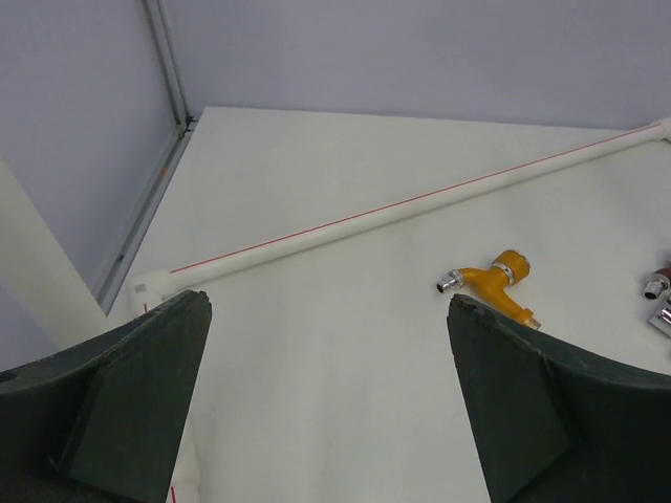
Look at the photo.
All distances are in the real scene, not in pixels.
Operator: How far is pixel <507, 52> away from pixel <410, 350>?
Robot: 50.9 cm
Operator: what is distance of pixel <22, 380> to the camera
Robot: 7.2 cm
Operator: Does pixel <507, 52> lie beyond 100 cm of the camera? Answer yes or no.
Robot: No
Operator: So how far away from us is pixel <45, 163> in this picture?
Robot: 42.5 cm
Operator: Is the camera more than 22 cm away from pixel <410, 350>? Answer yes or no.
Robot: Yes
